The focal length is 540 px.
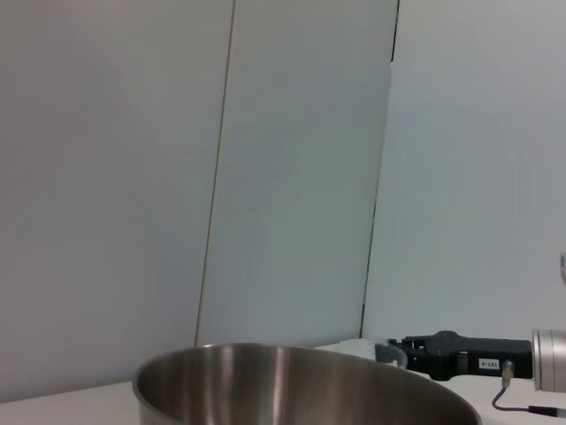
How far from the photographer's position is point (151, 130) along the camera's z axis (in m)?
0.589

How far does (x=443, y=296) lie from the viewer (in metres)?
0.860

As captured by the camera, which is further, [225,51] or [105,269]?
[225,51]

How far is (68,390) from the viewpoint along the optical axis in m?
0.553

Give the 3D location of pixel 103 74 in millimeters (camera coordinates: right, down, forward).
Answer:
(-173, -139, 539)

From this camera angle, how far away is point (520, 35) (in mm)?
797

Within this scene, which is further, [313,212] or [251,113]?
[313,212]

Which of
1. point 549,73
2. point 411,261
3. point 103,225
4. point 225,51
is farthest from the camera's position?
point 411,261

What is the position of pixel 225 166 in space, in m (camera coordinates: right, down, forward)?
(-0.065, -0.061, 0.677)

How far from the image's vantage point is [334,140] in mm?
845

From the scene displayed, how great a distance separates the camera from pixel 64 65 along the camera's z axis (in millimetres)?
509

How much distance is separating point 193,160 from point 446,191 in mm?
435

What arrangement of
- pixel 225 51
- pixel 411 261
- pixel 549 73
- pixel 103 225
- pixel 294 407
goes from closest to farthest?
1. pixel 294 407
2. pixel 103 225
3. pixel 225 51
4. pixel 549 73
5. pixel 411 261

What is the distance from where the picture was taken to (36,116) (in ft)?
1.626

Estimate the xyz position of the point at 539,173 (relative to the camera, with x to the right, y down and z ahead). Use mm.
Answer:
(371, -58, 769)

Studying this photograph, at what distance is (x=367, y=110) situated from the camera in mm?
904

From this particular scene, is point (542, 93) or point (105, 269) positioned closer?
point (105, 269)

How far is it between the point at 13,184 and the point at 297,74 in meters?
0.416

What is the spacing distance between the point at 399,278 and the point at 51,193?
59.7 cm

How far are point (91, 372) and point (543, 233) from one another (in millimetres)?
615

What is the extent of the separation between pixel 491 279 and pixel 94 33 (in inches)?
24.89

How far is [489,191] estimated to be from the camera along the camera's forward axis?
2.683ft

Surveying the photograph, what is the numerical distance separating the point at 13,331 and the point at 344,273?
541 mm
